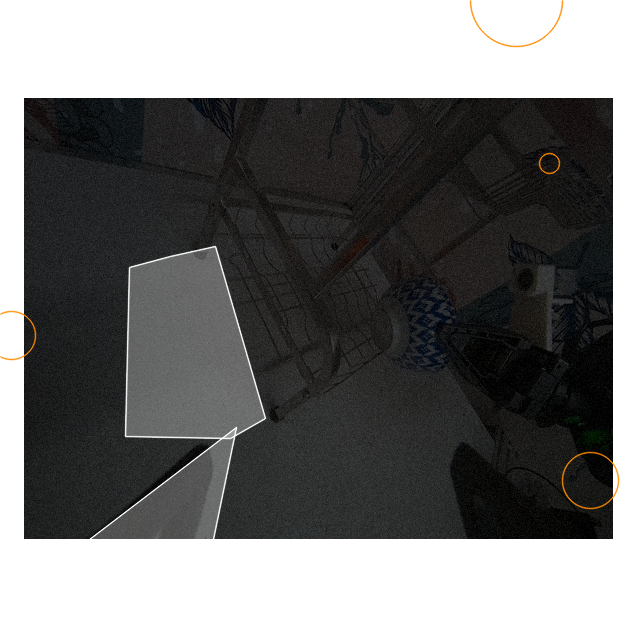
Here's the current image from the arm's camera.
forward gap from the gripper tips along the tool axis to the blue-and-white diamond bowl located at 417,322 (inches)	6.6
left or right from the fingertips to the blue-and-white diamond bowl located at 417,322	right
